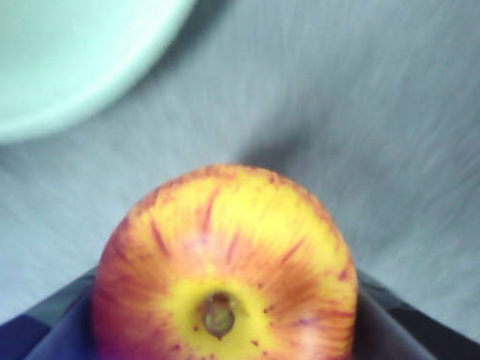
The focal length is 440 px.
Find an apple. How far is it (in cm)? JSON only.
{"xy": [226, 283], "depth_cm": 9.5}
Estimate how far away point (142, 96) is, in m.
0.186
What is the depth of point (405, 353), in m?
0.092
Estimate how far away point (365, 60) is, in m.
0.173
